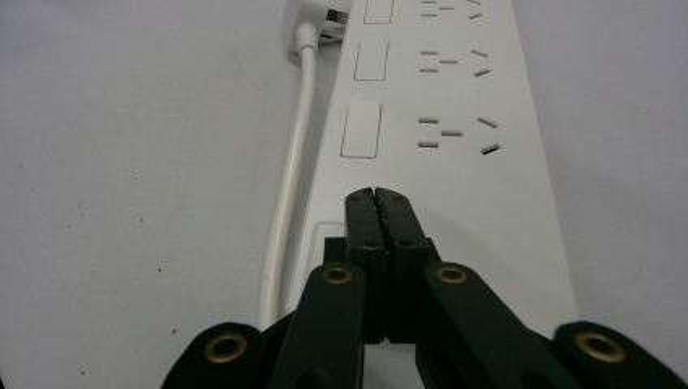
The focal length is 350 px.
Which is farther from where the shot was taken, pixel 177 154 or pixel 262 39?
pixel 262 39

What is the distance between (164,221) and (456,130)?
5.09 inches

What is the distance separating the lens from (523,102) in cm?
14.2

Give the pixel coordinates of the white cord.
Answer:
[288, 185]

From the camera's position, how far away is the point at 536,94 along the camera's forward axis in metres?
0.18

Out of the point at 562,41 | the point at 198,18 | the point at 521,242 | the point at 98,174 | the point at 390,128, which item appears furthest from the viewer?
the point at 198,18

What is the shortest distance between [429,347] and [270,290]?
72mm

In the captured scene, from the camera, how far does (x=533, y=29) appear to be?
0.21m

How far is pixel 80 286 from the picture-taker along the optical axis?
14.1cm

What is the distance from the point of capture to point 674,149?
0.15 meters

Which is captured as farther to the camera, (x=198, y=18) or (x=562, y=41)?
(x=198, y=18)

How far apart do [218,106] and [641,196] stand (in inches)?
7.96

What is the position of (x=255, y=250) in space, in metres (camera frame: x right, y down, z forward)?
(-0.035, 0.022, 0.143)

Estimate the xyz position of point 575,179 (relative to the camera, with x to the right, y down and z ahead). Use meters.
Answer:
(0.100, -0.007, 0.150)

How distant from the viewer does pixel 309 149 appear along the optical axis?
0.555 feet

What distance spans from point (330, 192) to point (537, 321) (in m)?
0.07

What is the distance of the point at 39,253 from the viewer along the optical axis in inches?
5.90

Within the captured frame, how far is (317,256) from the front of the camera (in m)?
0.10
